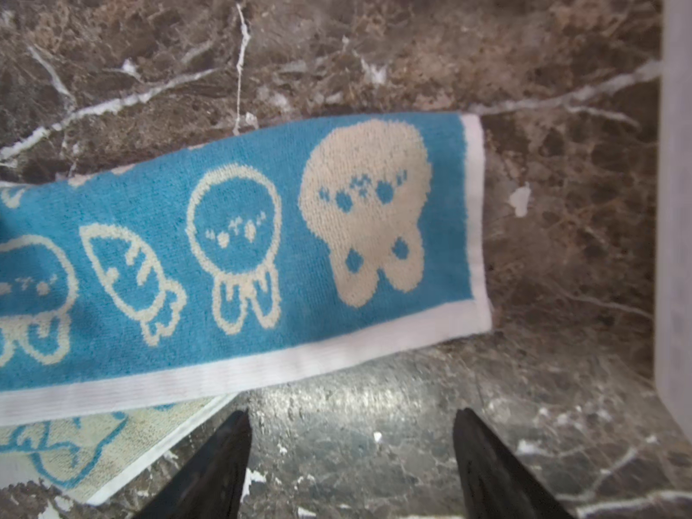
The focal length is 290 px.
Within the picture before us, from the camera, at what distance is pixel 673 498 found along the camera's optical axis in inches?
4.58

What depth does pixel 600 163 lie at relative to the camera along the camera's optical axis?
109mm

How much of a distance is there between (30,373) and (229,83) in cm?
15.8

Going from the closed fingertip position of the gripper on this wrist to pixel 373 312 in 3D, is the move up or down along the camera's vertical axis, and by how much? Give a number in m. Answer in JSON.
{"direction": "up", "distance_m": 0.030}

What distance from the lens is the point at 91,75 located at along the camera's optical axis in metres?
0.153

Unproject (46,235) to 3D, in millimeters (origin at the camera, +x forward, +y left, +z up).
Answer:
(147, 149, 11)

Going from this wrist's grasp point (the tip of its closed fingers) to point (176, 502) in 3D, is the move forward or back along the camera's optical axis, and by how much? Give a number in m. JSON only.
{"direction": "back", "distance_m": 0.033}

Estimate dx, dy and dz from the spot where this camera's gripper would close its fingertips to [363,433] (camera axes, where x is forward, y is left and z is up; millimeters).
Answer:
(49, -8, -29)

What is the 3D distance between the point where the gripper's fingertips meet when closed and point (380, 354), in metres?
0.038

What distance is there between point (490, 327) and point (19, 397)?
0.212 meters

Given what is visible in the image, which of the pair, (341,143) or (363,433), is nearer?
(341,143)

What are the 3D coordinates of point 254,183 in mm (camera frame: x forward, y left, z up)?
(125, 39, 30)

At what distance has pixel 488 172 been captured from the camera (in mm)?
118

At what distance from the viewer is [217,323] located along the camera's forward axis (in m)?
0.136

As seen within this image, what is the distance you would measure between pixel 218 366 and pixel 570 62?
0.186 m

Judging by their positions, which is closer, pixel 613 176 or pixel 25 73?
pixel 613 176

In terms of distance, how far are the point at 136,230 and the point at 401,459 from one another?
16.4 centimetres

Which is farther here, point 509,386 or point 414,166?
point 509,386

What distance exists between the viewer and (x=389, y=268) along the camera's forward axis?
118 mm

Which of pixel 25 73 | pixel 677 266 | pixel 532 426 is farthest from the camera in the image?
pixel 25 73

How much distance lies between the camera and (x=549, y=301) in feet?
0.387

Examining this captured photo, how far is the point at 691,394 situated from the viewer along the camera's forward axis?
0.104 metres

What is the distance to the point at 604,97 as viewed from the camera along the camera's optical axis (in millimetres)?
106

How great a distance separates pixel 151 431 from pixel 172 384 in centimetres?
5.4

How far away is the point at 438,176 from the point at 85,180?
0.524 feet

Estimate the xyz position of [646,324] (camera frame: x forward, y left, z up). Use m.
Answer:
(0.111, -0.118, -0.024)

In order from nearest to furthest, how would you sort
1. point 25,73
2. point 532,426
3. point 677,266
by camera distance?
point 677,266
point 532,426
point 25,73
